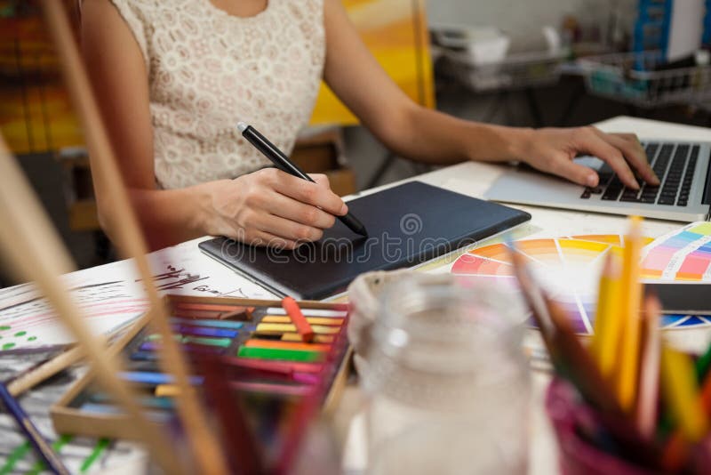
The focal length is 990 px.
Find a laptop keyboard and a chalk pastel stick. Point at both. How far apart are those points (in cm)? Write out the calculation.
Laptop keyboard: at (664, 167), depth ~ 106.5 cm
Chalk pastel stick: at (274, 365), depth ~ 63.5 cm
Gap across the image ~ 41.7 cm
Depth gap = 106.5 - 63.5 = 43.0 cm
Straight-line distance = sqrt(gap across the image**2 + depth gap**2) = sqrt(41.7**2 + 43.0**2) = 59.9 cm
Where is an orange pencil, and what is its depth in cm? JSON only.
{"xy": [631, 318], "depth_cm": 48.4}
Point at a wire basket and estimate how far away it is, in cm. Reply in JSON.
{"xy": [507, 70], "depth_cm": 227.8}
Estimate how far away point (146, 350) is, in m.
0.66
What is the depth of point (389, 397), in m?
0.52
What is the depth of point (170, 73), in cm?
116.2
